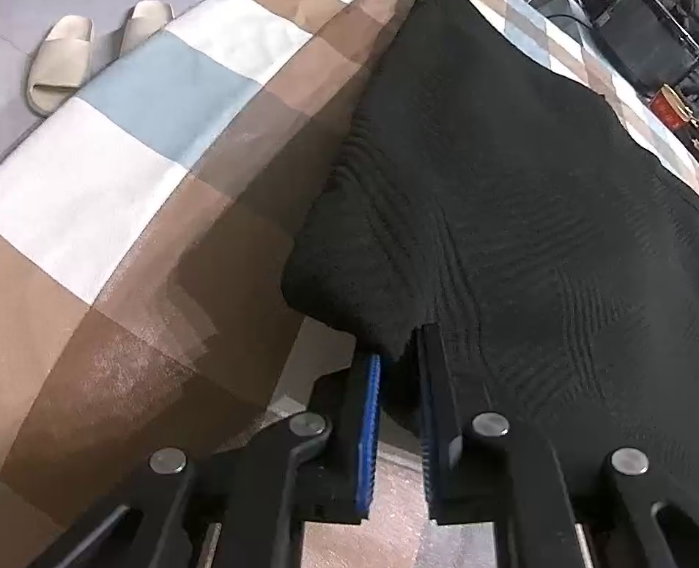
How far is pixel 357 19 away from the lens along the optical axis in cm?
27.7

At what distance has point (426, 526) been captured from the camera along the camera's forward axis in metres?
0.152

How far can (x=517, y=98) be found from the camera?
287 mm

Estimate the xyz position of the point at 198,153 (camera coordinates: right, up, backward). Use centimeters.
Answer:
(-6.4, 5.2, -17.6)

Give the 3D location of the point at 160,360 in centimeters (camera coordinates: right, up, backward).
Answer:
(-6.2, -2.6, -13.7)

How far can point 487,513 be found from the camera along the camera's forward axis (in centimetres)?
7.0

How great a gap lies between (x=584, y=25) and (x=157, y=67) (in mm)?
1319

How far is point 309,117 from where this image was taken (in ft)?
0.702

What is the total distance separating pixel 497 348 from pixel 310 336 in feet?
0.265

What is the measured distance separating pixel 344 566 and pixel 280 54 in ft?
0.795

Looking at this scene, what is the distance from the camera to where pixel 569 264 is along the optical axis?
8.97 inches

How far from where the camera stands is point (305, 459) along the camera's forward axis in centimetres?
7.9

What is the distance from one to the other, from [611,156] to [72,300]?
0.385m

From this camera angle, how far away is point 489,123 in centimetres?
25.1

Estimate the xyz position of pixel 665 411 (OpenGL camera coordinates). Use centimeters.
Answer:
(18.6, -8.4, -21.8)

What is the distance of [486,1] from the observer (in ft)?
1.395

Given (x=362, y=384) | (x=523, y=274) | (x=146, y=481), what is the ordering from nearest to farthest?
(x=146, y=481) < (x=362, y=384) < (x=523, y=274)

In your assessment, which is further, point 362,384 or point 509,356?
point 509,356

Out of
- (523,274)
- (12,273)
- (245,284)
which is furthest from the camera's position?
(523,274)

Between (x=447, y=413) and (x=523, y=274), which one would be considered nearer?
(x=447, y=413)

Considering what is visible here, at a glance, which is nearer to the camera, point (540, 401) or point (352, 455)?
point (352, 455)

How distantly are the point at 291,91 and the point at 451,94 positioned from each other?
0.317 ft

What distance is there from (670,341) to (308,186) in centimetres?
25.6
